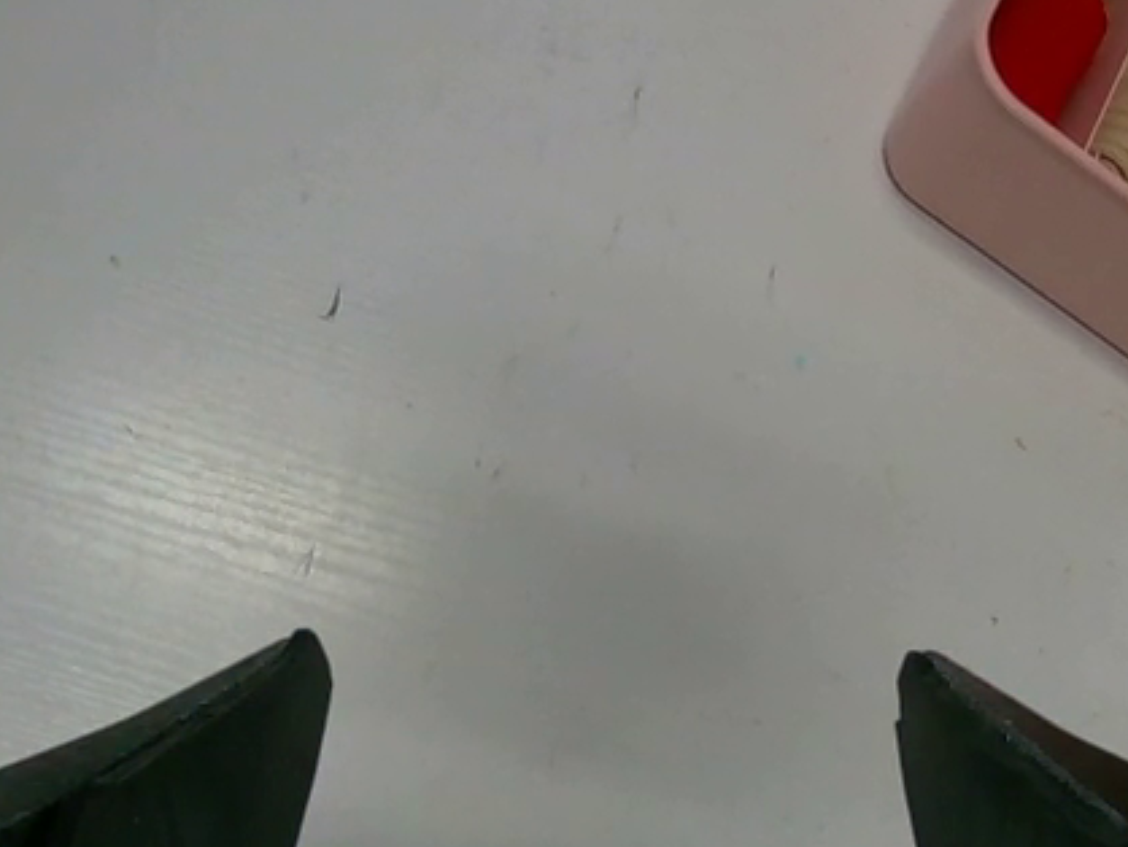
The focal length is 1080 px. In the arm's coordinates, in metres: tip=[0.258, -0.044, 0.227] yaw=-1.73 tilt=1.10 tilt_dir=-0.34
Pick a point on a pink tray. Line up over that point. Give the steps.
Pink tray: at (1007, 179)
Spot straight below the gripper: (414, 714)
Gap right in the image ~ 0.200 m
Gap up in the image ~ 0.200 m
Image right, in the arm's axes = (cos(yaw), sin(yaw)) = (cos(-1.73), sin(-1.73)) = (-0.159, -0.987)
Image up, in the arm's axes = (-sin(yaw), cos(yaw)) = (0.987, -0.159)
Move = gap right * image right + gap up * image up = 0.200 * (-0.159, -0.987) + 0.200 * (0.987, -0.159) = (0.166, -0.229) m
Goal = tip + move = (0.258, -0.044) + (0.166, -0.229) = (0.424, -0.273) m
Distance to move = sqrt(0.166**2 + (-0.229)**2) = 0.283 m
Already lined up (within 0.02 m)? 0.283 >= 0.02, so no
